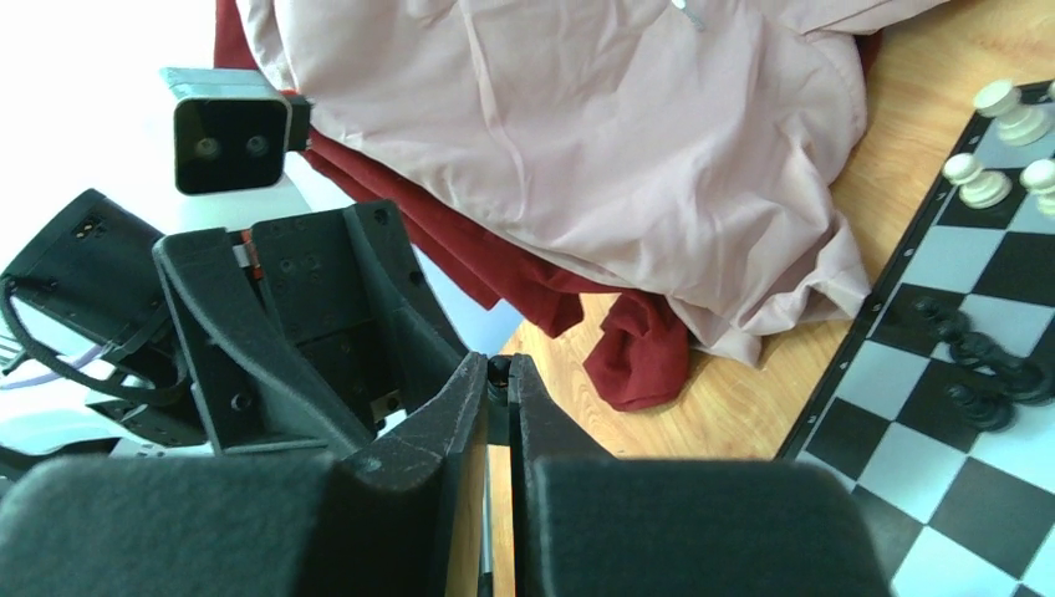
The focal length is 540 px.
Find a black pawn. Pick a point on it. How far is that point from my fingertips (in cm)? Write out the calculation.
Where the fingertips would meet: pixel (501, 365), depth ≈ 14.9 cm
Black pawn: pixel (987, 411), depth ≈ 19.9 cm
Ahead = object depth - fingertip depth = 19.9 - 14.9 = 5.0 cm
Right of the fingertips ≈ 18.0 cm
Down from the fingertips ≈ 2.4 cm
Distance = sqrt(ahead^2 + right^2 + down^2) = sqrt(5.0^2 + 18.0^2 + 2.4^2) = 18.8 cm
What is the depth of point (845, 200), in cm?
34.0
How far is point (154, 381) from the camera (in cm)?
28.2
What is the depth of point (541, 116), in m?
0.36
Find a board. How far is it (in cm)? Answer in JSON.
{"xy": [951, 485], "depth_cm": 20.5}
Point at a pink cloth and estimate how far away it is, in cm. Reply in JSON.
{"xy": [631, 137], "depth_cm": 35.6}
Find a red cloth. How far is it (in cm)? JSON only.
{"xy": [635, 363], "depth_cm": 41.0}
